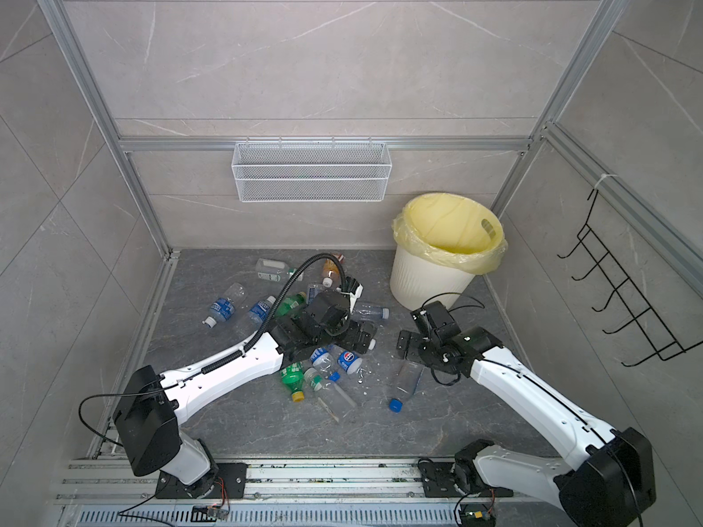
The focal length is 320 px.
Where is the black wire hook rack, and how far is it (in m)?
(605, 271), 0.738 m
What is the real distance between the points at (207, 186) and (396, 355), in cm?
77.8
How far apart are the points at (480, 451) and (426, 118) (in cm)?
82.6
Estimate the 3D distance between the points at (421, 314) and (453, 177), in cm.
60.1
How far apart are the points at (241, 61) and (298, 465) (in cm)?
98.4
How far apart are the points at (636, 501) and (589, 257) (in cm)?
55.3
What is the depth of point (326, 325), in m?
0.59
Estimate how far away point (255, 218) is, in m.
1.16
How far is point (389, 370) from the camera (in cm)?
92.9
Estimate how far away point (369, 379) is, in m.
0.90
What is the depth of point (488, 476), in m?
0.62
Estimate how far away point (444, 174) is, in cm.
103.5
